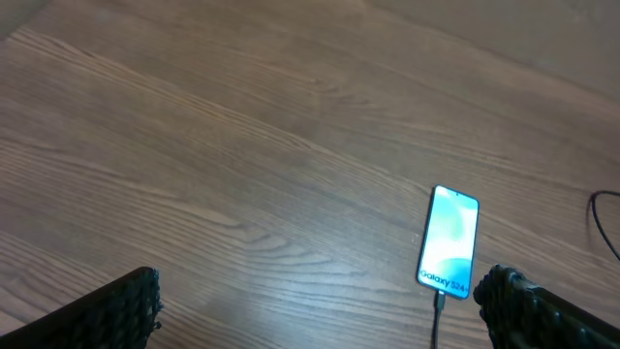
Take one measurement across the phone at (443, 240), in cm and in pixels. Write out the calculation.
Actual span ≈ 7.5 cm
Endpoints: (425, 237), (474, 246)
Apparent span = sqrt((474 - 425)^2 + (246 - 237)^2) = 50 px
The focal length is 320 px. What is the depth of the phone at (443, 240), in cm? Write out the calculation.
Distance = focal length * actual span / apparent span = 320 * 7.5 / 50 = 48.0 cm
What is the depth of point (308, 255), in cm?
42.6
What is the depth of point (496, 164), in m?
0.541
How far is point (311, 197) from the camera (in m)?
0.461
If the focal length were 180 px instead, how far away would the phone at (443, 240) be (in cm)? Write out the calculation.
Distance = focal length * actual span / apparent span = 180 * 7.5 / 50 = 27.0 cm
